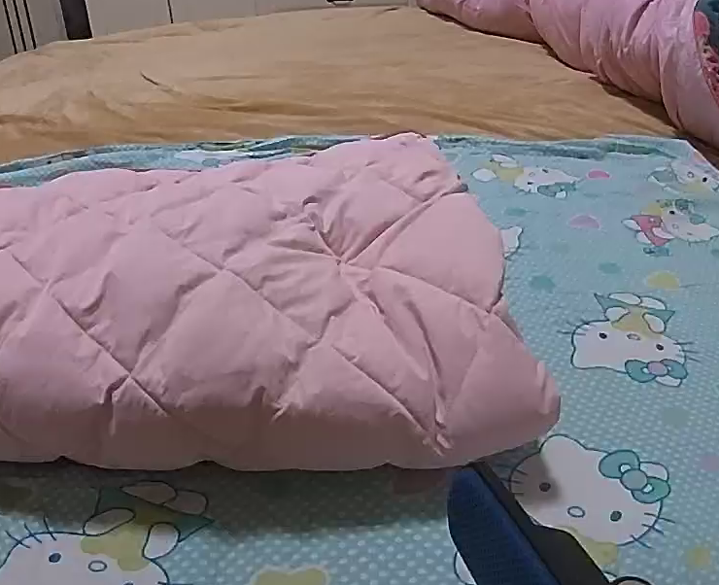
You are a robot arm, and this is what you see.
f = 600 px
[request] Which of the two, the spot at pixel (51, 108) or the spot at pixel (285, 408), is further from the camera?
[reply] The spot at pixel (51, 108).
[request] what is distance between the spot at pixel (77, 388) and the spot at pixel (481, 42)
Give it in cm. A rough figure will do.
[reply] 132 centimetres.
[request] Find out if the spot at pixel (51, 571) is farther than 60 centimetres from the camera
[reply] No.
